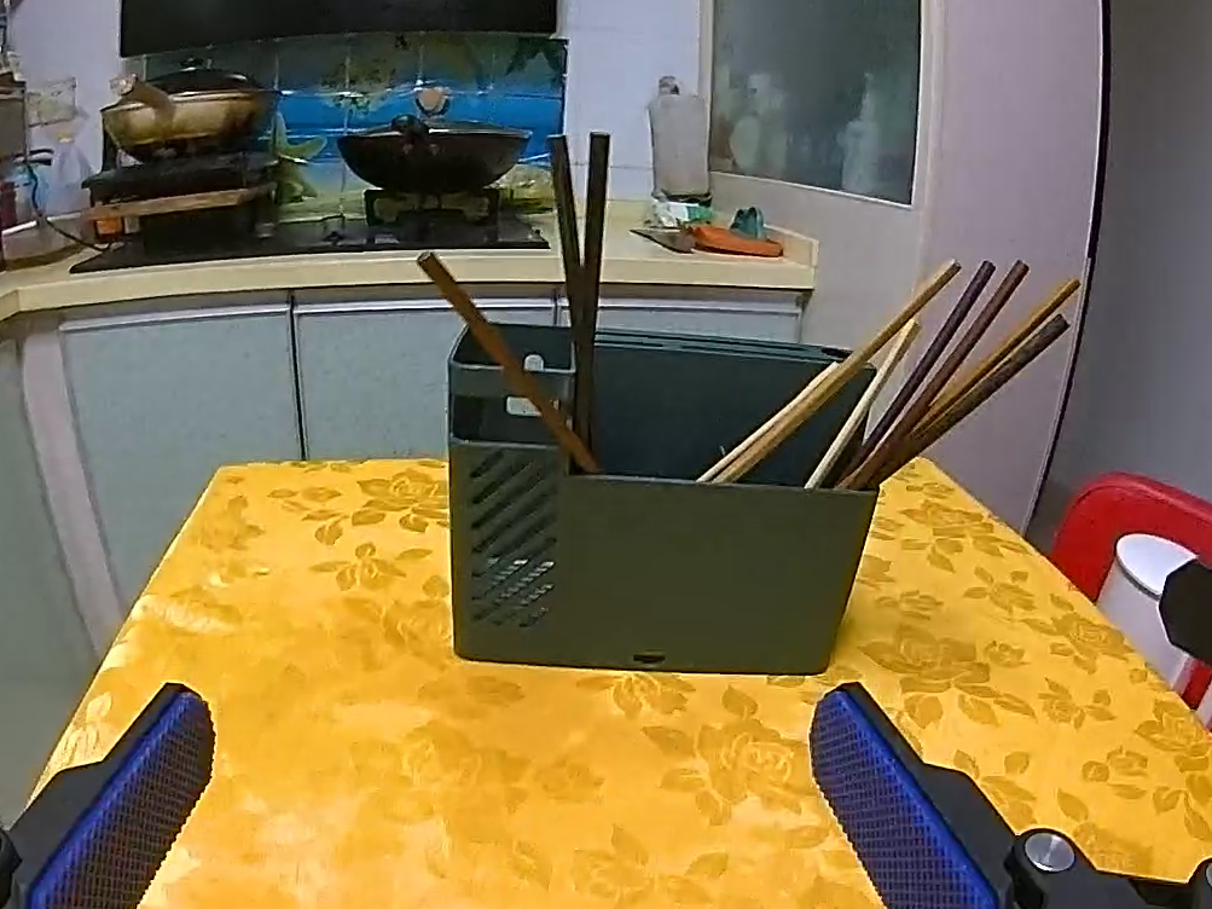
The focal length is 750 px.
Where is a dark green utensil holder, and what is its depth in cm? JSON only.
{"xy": [631, 566], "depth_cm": 35.7}
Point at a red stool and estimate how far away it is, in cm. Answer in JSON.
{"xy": [1114, 507], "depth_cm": 64.0}
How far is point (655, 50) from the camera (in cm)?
135.3
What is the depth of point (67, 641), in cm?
109.8
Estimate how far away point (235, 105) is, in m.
1.03
